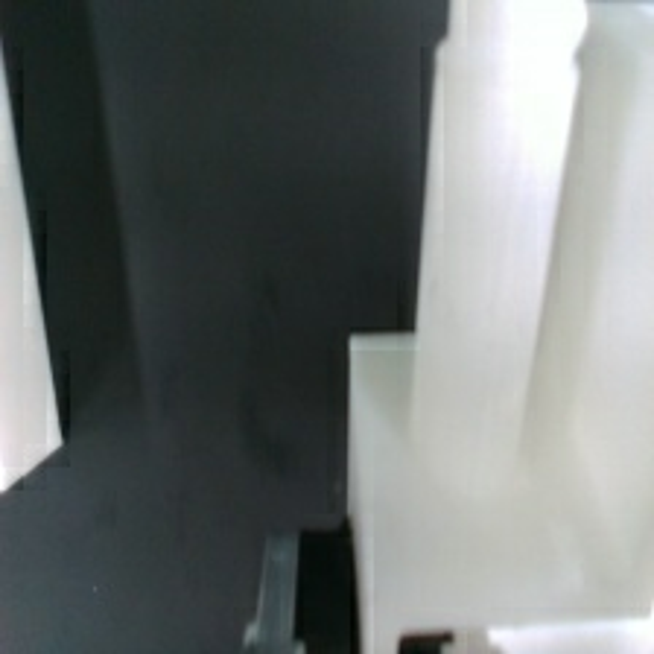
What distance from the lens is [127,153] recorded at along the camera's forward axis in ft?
0.56

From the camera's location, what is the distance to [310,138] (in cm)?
16.7

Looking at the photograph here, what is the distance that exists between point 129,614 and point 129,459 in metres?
0.04

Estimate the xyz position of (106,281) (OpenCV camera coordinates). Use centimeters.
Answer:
(-8.5, -0.8, 17.4)

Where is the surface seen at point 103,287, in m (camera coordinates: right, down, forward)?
(-0.086, -0.007, 0.174)

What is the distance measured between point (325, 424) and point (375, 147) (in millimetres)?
61

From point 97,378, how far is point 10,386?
0.094 feet

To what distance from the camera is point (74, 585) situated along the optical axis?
183 mm

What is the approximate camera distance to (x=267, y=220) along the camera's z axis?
0.557 feet

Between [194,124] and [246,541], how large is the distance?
90mm

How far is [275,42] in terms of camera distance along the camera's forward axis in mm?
165

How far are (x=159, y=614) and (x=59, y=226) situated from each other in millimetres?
92

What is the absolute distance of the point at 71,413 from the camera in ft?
0.58

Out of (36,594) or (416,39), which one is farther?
(36,594)

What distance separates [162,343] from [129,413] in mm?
20

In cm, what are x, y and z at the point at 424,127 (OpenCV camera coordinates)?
(3.2, -3.8, 16.0)

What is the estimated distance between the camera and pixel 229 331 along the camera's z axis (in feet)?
0.57

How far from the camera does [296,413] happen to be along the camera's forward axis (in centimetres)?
17.4

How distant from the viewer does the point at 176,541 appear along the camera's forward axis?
18.0 cm
